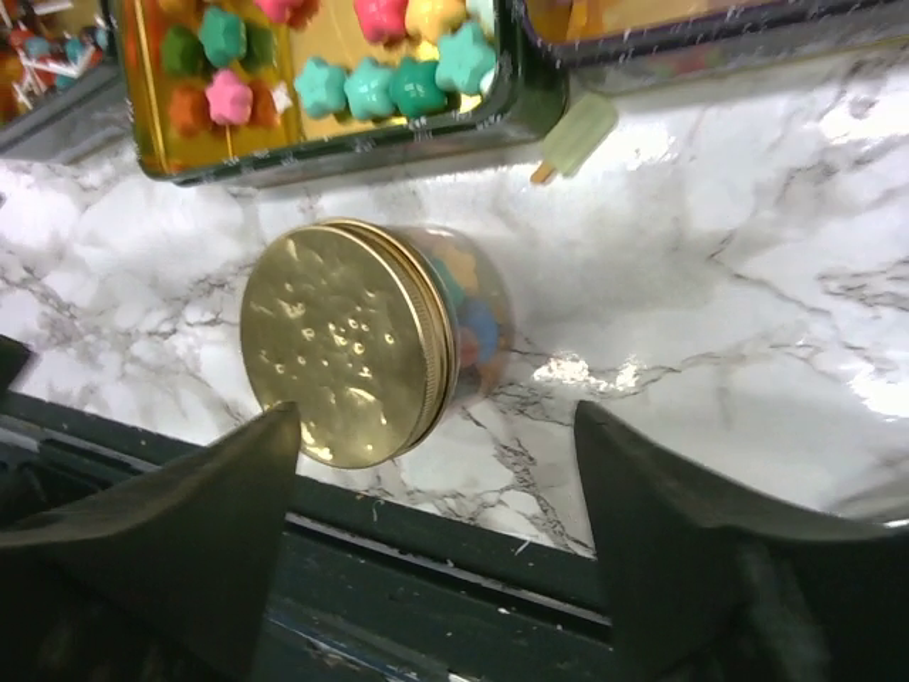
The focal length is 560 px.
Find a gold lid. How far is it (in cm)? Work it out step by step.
Location: (345, 330)
Edge pixels: (301, 229), (390, 456)
Size in the image = √((390 − 301)² + (456 − 229)²) = 244 px
Actual size ≈ 7.7 cm
Depth = focal length × actual size ÷ size in the image = 560 × 7.7 ÷ 244 = 17.7 cm
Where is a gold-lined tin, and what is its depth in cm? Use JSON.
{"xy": [330, 36], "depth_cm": 23.5}
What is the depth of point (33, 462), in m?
0.445
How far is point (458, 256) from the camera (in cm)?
20.0
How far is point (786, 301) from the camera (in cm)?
17.3
